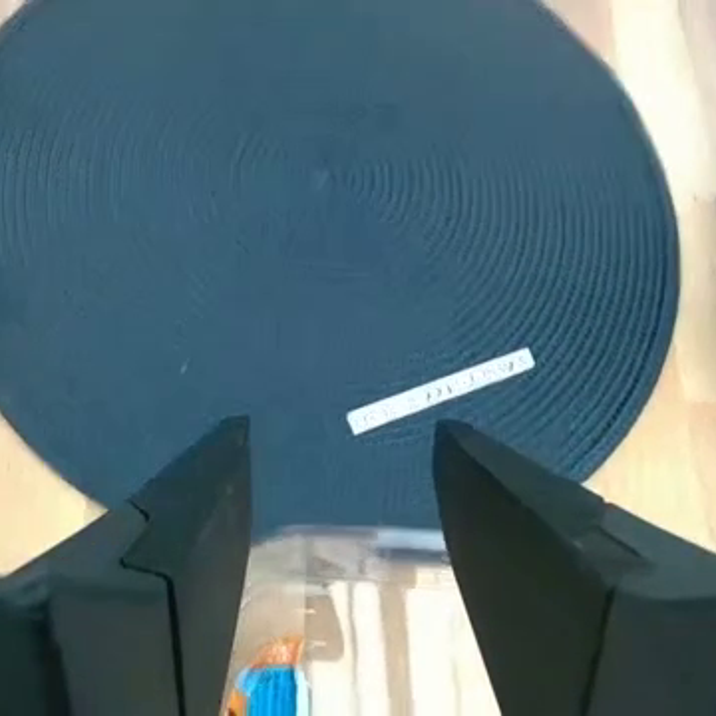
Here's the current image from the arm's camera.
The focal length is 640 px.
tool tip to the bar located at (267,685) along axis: 7.8 centimetres.
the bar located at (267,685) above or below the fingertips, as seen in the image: Below.
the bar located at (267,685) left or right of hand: Left.
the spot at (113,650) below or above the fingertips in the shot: Below.
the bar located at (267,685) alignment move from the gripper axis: Left 1.6 centimetres / down 13.6 centimetres.
